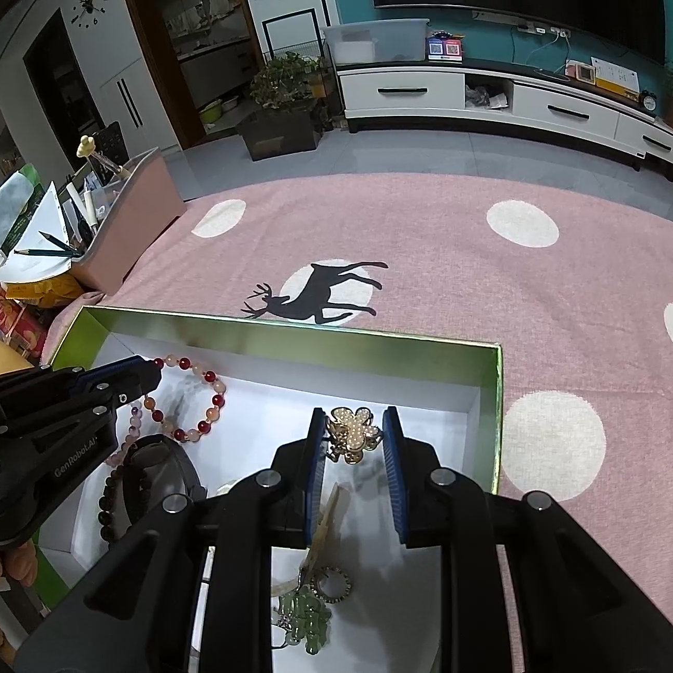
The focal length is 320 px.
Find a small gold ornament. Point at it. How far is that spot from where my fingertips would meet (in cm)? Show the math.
Where the fingertips would meet: pixel (359, 424), depth ~ 12.9 cm
Small gold ornament: pixel (354, 433), depth ~ 11.9 cm
Forward = object depth - fingertip depth = 11.9 - 12.9 = -1.0 cm
Right of the fingertips ~ -0.2 cm
Down from the fingertips ~ 0.1 cm
Distance = sqrt(forward**2 + right**2 + down**2) = sqrt((-1.0)**2 + (-0.2)**2 + 0.1**2) = 1.0 cm
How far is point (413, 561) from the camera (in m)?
0.131
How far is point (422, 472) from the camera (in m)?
0.083
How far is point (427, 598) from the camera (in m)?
0.117
